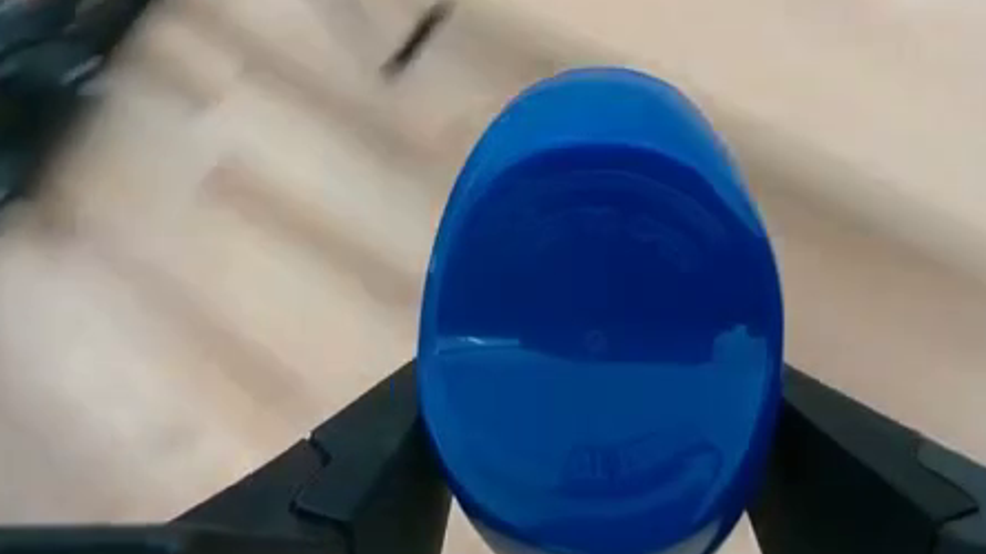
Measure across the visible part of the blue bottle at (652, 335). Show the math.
Actual size ≈ 4.0 cm
Edges: (419, 335), (781, 335)
Size in the image = 781 - 419 = 362 px
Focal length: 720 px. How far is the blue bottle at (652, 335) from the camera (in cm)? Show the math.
Depth = focal length × actual size / size in the image = 720 × 4.0 / 362 = 8.0 cm
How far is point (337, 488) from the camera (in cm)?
6.4
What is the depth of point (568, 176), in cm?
7.7
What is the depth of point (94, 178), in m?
0.48
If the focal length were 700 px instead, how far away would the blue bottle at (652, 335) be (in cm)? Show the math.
Depth = focal length × actual size / size in the image = 700 × 4.0 / 362 = 7.7 cm
